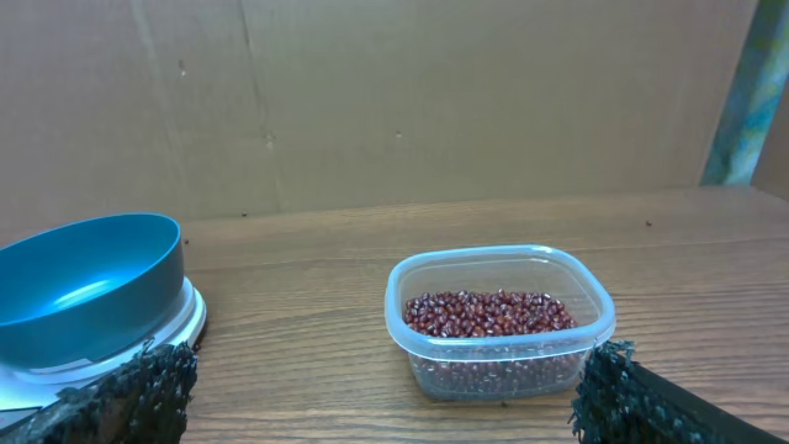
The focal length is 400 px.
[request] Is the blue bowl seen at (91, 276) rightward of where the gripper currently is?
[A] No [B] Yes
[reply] A
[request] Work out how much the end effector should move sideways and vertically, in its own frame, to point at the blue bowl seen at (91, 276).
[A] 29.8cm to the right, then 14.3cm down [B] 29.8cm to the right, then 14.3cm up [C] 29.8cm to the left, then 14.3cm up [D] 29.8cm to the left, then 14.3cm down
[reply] D
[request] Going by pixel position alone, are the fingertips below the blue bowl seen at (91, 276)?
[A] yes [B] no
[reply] A
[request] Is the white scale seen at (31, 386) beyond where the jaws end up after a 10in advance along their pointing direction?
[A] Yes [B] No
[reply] B
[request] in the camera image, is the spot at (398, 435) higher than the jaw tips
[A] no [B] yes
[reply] A
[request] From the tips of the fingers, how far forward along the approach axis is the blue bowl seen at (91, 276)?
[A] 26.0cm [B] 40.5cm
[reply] A
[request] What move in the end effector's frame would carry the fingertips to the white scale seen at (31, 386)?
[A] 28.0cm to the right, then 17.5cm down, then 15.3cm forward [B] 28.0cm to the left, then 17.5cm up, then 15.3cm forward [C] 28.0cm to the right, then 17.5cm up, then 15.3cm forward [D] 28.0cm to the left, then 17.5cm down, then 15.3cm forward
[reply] D
